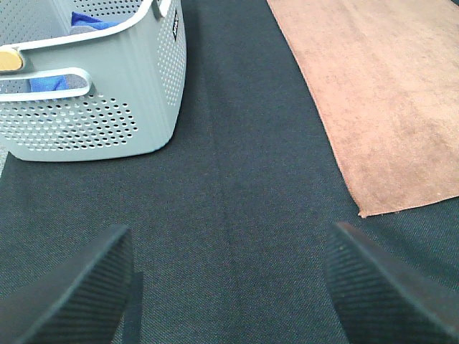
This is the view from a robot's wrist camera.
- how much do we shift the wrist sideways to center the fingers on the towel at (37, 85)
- 243 mm left.
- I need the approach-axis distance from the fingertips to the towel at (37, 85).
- Approx. 369 mm.
